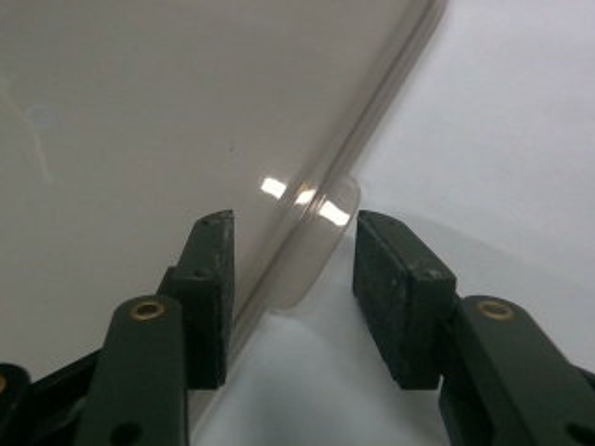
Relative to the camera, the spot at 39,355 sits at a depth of 5.2 inches.
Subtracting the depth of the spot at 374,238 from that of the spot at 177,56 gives 2.8 inches.
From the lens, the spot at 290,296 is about 4.5 inches away.
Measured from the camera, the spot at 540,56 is 4.9 inches away.
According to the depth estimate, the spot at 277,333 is 4.4 inches from the camera.
